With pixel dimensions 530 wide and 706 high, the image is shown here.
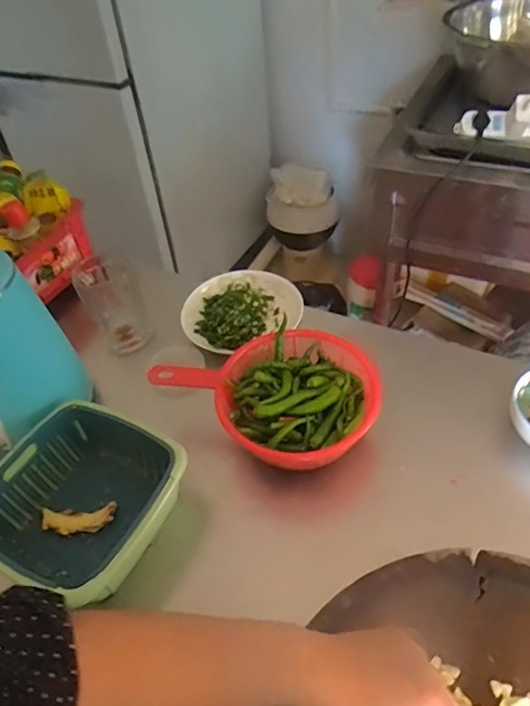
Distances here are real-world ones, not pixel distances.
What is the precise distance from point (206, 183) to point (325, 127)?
471mm

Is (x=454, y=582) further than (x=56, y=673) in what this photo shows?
Yes

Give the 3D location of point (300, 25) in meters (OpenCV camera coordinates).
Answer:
(0.109, -0.999, 1.557)

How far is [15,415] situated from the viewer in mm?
741

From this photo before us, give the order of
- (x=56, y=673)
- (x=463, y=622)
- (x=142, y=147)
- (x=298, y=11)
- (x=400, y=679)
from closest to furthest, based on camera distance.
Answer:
(x=56, y=673) < (x=400, y=679) < (x=463, y=622) < (x=142, y=147) < (x=298, y=11)

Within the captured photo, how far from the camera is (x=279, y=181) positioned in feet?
5.648

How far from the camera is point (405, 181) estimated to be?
1124 millimetres

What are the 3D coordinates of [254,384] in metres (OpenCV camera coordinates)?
(-0.014, 0.039, 0.633)

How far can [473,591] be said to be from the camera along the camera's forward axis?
470mm

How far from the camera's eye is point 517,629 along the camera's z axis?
446 mm

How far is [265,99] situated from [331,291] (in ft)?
2.286

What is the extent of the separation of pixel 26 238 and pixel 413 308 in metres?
1.085

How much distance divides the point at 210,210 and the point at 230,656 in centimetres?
158.8

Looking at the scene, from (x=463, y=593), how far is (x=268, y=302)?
48.4cm

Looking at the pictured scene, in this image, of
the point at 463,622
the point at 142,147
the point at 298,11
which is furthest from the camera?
the point at 298,11

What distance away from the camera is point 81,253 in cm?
91.9

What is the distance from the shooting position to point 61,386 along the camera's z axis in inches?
30.79

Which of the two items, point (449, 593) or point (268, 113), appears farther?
point (268, 113)

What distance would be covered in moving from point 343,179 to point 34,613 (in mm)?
1846

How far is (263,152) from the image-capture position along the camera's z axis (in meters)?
1.854

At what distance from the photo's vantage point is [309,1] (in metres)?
1.503

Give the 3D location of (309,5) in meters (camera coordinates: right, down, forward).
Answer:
(0.132, -1.026, 1.509)

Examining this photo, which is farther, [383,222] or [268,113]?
[268,113]
